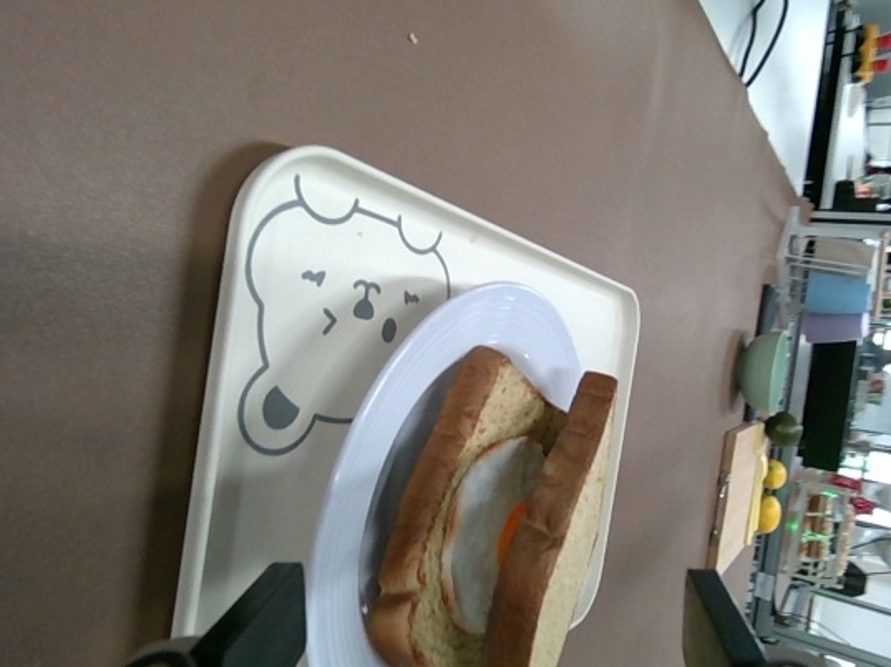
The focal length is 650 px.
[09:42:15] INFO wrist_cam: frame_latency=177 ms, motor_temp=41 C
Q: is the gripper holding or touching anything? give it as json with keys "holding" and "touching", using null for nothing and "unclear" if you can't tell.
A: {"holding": null, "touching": "unclear"}
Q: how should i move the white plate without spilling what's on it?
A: grip the rim and keep it level
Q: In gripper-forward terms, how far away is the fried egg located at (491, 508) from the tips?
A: It's 12.8 centimeters.
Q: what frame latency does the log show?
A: 177 ms
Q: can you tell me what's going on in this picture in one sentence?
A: a sandwich with a fried egg sits on a white plate on a cream tray with a cartoon bear face, on a brown table with kitchen-type items off to the side.
